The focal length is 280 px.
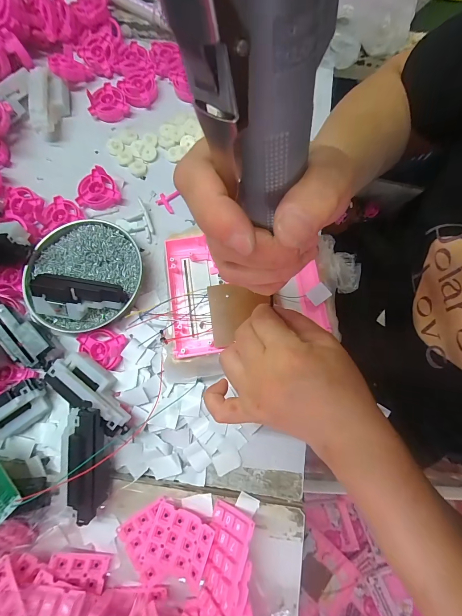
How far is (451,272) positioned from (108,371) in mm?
334

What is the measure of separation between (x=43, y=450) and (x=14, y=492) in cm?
5.2

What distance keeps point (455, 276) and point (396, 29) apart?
396 mm

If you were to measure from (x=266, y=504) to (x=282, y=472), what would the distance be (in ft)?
0.12

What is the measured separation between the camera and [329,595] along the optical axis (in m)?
0.71

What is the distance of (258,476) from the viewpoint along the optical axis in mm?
298

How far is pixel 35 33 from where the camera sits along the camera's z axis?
1.304ft

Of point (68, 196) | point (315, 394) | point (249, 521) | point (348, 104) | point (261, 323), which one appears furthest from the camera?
point (68, 196)

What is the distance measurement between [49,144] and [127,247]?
20.9 cm

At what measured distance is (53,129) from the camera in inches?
15.04

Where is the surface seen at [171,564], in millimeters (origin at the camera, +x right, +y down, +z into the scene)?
(-55, 235, 256)

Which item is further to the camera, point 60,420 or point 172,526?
point 60,420

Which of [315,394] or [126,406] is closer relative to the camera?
[315,394]

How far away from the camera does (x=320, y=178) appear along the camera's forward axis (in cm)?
11.5

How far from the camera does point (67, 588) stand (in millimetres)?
242

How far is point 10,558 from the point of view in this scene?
241 mm

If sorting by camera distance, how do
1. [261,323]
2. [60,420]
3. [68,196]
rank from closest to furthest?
[261,323]
[60,420]
[68,196]

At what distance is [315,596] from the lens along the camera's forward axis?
2.308 ft

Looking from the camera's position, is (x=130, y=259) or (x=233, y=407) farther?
(x=130, y=259)

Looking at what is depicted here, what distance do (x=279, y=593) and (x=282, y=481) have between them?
3.67 inches

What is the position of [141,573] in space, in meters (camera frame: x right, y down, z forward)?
(-0.083, 0.248, 0.261)

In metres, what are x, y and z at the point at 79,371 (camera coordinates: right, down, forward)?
(-0.158, 0.067, 0.292)

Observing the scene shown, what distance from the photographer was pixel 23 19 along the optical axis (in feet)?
1.29
